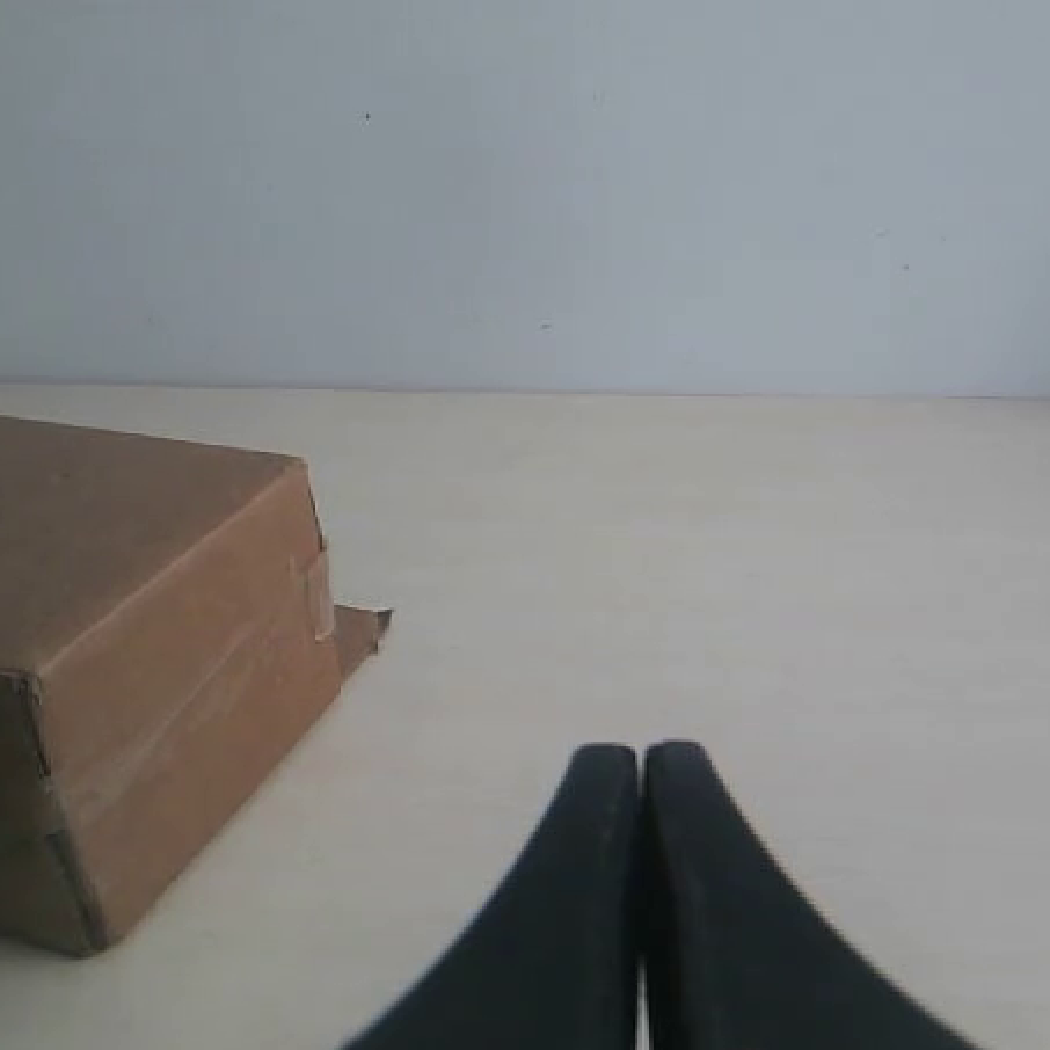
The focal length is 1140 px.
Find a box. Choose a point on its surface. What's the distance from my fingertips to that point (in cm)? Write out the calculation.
Where the fingertips would meet: pixel (641, 835), depth ≈ 12.0 cm
Box: pixel (110, 671), depth ≈ 31.7 cm
Forward = object depth - fingertip depth = 31.7 - 12.0 = 19.7 cm
Right of the fingertips ≈ -14.4 cm
Down from the fingertips ≈ 0.9 cm
Distance = √(forward² + right² + down²) = √(19.7² + (-14.4)² + 0.9²) = 24.4 cm
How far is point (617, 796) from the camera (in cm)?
10.2
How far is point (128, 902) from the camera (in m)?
0.341
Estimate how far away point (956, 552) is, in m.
0.526
